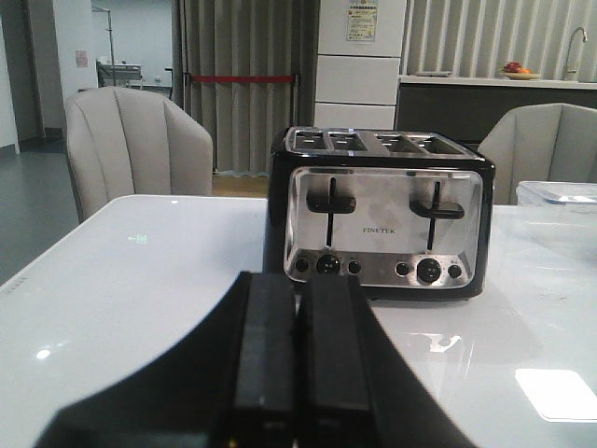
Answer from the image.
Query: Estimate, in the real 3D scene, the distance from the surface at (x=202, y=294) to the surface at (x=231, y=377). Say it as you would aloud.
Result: fifty centimetres
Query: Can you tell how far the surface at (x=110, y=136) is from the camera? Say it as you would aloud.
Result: one hundred fifty-one centimetres
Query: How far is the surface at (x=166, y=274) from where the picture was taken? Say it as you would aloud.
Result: sixty centimetres
